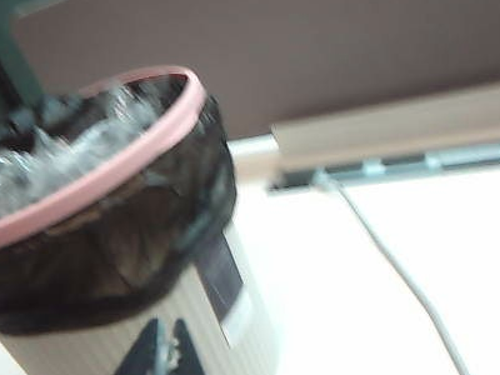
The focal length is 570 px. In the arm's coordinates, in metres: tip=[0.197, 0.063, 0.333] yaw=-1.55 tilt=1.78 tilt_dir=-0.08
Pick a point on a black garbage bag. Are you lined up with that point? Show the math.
Black garbage bag: at (113, 258)
Spot straight below the gripper: below the image
Offset right in the image ≈ -0.105 m
Offset up in the image ≈ 0.224 m
Image right, in the arm's axes = (cos(yaw), sin(yaw)) = (cos(-1.55), sin(-1.55)) = (0.021, -1.000)
Image up, in the arm's axes = (-sin(yaw), cos(yaw)) = (1.000, 0.021)
Move = offset right × image right + offset up × image up = -0.105 × (0.021, -1.000) + 0.224 × (1.000, 0.021) = (0.222, 0.110) m
Target = tip + move = (0.197, 0.063) + (0.222, 0.110) = (0.419, 0.173) m
Distance to move = √(0.222² + 0.110²) = 0.248 m
Lined up (within 0.02 m)? 0.248 ≥ 0.02, so no
